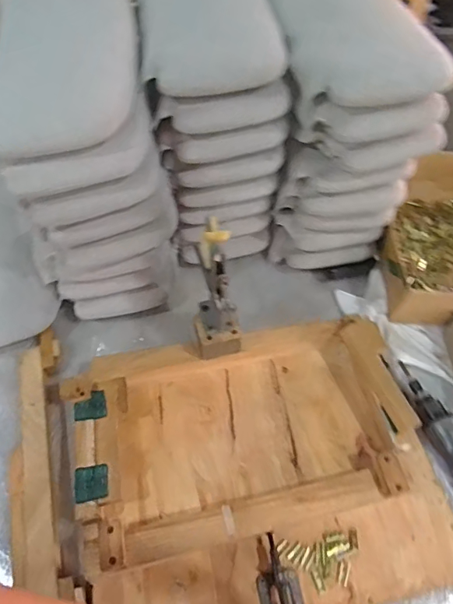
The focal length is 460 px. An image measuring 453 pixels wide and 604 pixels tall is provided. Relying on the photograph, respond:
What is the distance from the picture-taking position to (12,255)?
832 millimetres

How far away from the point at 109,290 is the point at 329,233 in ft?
1.401

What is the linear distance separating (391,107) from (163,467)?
0.650 metres

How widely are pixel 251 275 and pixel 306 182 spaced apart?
25.3 centimetres

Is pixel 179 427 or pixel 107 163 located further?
pixel 179 427

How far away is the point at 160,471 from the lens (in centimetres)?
73.3

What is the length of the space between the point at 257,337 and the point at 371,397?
213 millimetres

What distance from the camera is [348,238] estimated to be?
2.942 ft

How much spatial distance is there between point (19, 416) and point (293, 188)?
24.02 inches

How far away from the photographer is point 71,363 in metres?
0.866

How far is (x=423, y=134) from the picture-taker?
0.742 metres

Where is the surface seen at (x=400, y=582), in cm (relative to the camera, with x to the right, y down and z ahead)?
(24.0, 38.7, 65.8)

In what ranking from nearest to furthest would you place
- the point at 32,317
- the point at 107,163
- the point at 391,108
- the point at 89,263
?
1. the point at 107,163
2. the point at 391,108
3. the point at 89,263
4. the point at 32,317

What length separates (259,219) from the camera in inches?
36.09

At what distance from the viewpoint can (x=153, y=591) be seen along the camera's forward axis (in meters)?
0.638

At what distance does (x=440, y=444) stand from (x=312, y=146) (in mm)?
530

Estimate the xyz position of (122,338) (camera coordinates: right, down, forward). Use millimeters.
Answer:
(-200, 69, 885)

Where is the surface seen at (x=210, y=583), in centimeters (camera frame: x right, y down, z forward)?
(-2.2, 38.4, 64.5)

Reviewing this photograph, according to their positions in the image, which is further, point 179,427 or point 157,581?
point 179,427

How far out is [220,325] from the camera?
2.496ft

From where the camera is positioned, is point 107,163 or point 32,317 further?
point 32,317

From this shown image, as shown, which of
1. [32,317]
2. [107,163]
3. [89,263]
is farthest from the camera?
[32,317]

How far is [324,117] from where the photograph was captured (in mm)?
681
